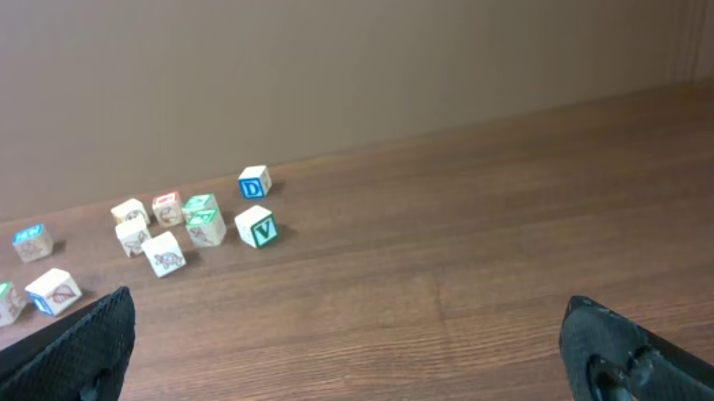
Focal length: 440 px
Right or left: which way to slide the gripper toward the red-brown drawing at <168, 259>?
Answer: left
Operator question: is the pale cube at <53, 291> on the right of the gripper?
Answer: no
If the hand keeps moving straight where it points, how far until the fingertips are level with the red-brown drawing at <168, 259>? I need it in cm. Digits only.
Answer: 28.5
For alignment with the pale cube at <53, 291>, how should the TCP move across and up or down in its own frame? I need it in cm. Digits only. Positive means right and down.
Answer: (-28.0, 21.9)
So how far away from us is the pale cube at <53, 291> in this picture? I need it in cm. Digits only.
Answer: 41.5
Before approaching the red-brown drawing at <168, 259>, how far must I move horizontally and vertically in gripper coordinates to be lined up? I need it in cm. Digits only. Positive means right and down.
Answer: (-18.2, 20.9)
